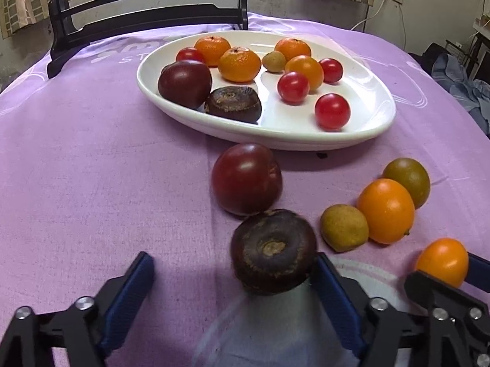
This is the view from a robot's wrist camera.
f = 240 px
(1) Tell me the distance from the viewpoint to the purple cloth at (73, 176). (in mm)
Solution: It's roughly 150 mm from the lens.
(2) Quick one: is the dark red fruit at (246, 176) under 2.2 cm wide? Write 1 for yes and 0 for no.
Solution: 0
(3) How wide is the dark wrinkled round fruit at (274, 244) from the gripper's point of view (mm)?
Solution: Just about 41 mm.
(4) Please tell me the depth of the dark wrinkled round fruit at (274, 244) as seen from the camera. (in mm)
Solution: The depth is 106 mm.
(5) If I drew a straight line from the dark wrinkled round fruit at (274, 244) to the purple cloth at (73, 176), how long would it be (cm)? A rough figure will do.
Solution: Just about 15 cm.
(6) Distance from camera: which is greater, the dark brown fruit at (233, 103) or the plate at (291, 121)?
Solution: The plate is further away.
